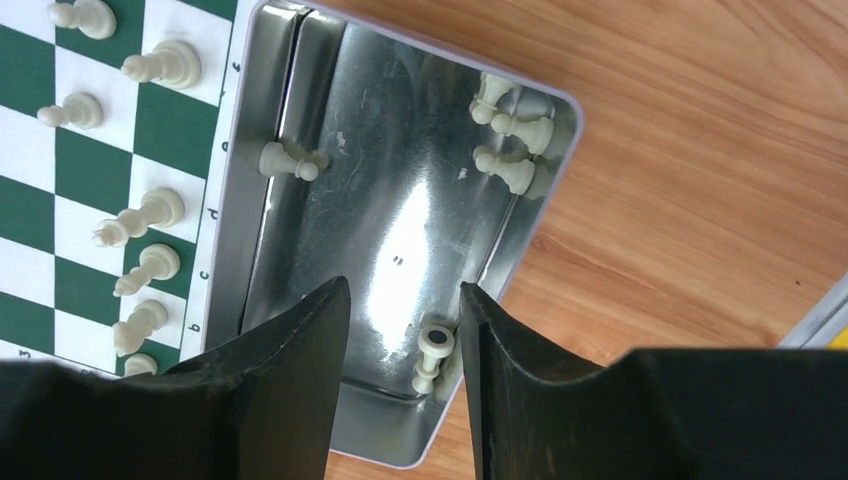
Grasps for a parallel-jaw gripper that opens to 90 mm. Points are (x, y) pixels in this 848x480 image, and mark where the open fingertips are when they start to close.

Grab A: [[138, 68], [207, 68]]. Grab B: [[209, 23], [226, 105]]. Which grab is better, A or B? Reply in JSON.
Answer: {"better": "A", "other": "misses"}

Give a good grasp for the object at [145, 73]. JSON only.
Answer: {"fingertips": [[162, 24], [180, 106]]}

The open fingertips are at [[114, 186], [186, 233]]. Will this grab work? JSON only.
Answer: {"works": true}

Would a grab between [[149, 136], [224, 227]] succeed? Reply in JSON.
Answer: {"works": false, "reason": "misses"}

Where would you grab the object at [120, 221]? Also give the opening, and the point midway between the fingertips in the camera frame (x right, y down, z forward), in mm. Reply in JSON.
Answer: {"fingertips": [[110, 168], [183, 255]], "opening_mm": 50, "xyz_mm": [-129, -11, 202]}

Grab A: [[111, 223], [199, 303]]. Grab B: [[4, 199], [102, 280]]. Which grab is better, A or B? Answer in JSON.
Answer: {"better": "A", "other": "misses"}

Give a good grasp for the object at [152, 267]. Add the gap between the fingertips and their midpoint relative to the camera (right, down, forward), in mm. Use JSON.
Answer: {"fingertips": [[128, 246], [181, 283]], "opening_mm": 31, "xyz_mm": [-137, 14, 220]}

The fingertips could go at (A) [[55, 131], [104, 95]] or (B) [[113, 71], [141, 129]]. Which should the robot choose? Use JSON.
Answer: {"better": "A", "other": "misses"}

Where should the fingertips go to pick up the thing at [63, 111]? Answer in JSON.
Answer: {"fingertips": [[57, 129], [98, 93]]}

